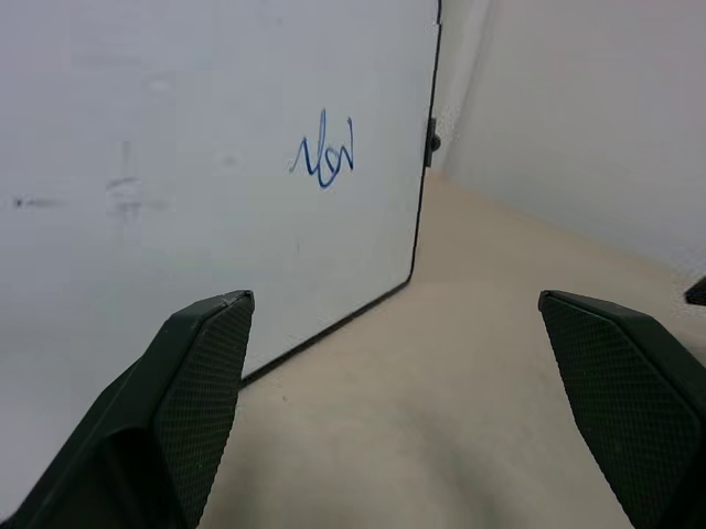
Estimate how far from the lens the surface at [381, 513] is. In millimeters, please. 141 millimeters.
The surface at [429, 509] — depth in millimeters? 146 millimeters.
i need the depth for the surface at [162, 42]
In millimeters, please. 113 millimeters.
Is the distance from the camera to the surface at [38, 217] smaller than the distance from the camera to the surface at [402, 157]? Yes.
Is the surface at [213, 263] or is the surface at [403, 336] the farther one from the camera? The surface at [403, 336].
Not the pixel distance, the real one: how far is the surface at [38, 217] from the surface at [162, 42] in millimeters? 55 millimeters.
